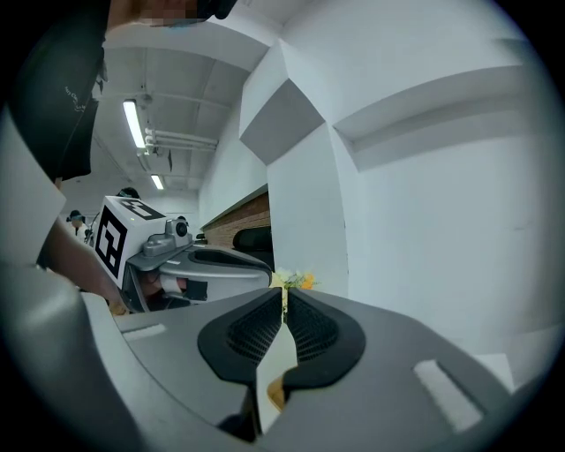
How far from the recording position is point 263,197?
112.5 centimetres

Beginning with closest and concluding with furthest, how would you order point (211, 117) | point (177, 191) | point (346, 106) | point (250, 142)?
point (346, 106)
point (250, 142)
point (211, 117)
point (177, 191)

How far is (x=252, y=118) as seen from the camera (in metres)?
0.502

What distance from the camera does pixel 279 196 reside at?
627mm

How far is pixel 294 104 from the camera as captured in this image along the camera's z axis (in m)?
0.384

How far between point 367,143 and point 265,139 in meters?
0.454

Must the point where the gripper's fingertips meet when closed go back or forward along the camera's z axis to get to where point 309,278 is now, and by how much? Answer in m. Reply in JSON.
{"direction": "forward", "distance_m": 0.259}

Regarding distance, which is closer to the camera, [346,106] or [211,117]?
[346,106]

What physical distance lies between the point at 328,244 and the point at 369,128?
47.7 cm

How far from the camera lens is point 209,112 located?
1.637 meters

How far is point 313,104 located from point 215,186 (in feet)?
7.051

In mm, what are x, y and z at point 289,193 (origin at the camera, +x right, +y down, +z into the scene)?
(19, -125, 571)

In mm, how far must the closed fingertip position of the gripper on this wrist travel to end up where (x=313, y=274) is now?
408

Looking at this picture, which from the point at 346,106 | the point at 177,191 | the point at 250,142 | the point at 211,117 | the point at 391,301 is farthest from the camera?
the point at 177,191

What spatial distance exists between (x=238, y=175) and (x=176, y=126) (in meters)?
2.295

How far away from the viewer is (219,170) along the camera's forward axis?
1872 mm

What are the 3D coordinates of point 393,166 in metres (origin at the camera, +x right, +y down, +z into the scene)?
(0.398, -0.205, 0.384)

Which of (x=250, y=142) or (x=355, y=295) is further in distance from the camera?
(x=250, y=142)

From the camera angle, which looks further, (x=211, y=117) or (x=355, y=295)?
(x=211, y=117)

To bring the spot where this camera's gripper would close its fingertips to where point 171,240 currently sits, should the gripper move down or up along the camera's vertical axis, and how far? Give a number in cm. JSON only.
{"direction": "up", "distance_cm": 3.4}

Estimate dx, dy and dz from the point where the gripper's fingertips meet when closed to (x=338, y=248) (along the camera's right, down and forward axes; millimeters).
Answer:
(174, 29, 283)

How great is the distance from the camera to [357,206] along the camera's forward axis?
43.8 cm

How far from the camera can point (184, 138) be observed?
1.728m

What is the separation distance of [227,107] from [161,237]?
246.5 cm

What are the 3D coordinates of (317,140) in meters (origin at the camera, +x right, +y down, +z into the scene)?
(0.120, -0.298, 0.434)

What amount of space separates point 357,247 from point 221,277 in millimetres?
423

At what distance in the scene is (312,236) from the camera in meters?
0.474
